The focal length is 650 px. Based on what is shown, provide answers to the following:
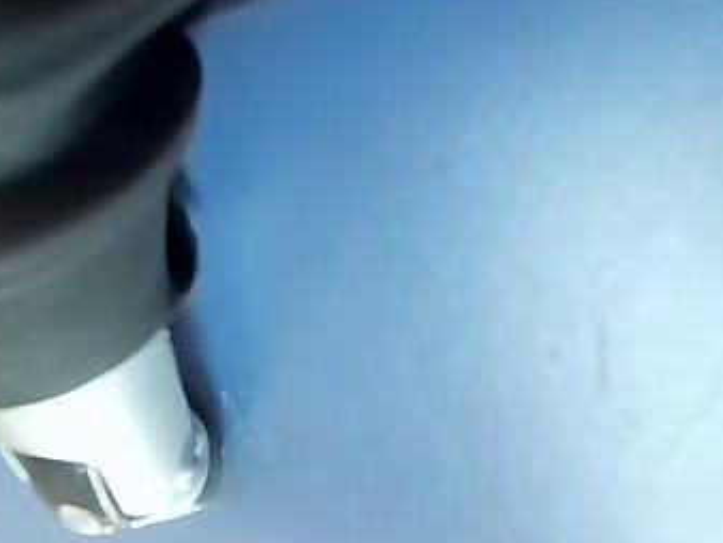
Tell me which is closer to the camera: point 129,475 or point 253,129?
point 253,129

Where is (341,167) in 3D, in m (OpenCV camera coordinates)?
(-0.002, -0.011, 0.071)

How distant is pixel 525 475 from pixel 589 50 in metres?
0.051

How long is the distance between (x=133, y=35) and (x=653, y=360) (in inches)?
2.42

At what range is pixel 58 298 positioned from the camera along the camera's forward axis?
6.8 cm

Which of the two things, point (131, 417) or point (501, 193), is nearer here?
point (501, 193)

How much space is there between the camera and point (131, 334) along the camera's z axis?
79mm

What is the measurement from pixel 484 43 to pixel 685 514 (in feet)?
0.196

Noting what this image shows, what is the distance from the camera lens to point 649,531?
8.6cm

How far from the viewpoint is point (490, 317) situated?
0.244 ft

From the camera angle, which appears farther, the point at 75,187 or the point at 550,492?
the point at 550,492

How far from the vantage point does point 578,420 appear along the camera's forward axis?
0.079 metres

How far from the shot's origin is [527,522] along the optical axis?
90 millimetres

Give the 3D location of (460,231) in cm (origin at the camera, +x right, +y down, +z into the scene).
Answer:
(1.0, -0.4, 7.0)

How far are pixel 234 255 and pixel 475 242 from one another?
29mm

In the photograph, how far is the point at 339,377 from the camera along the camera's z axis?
0.279ft

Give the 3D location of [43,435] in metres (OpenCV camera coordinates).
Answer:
(-0.042, 0.021, 0.078)

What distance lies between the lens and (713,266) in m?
0.066

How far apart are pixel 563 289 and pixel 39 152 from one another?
53 mm

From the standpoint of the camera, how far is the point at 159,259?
0.074 metres
